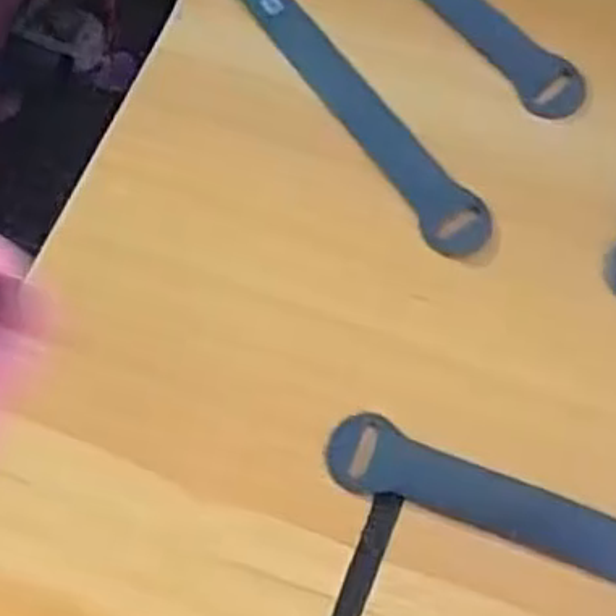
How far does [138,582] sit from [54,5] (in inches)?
31.83

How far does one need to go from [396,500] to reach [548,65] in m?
0.192

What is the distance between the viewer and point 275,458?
0.343 m

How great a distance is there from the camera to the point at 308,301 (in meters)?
0.360

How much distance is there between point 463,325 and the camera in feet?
1.181

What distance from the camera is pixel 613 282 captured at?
36.7cm

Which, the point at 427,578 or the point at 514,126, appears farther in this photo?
the point at 514,126

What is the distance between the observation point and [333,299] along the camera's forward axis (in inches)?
14.22

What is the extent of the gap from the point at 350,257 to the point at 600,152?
0.374ft

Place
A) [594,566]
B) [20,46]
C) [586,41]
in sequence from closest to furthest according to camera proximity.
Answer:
[594,566]
[586,41]
[20,46]

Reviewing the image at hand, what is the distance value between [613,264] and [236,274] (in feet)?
0.465

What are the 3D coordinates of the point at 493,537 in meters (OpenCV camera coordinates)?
(0.062, 0.077, 0.336)

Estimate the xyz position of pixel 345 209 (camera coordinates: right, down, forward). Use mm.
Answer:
(14, -38, 376)

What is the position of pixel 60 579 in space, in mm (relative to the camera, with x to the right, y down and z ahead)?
(-79, 87, 332)

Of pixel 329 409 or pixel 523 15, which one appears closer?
pixel 329 409

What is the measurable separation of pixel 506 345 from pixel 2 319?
0.662 ft

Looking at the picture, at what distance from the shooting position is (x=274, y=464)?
0.342 meters

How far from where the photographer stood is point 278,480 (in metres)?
0.341

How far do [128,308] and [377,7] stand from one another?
0.579ft

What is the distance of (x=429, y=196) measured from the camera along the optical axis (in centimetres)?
38.0

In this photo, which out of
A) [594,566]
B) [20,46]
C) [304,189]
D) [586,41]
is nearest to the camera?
[594,566]

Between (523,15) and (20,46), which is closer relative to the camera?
(523,15)

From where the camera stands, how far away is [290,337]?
0.353 m
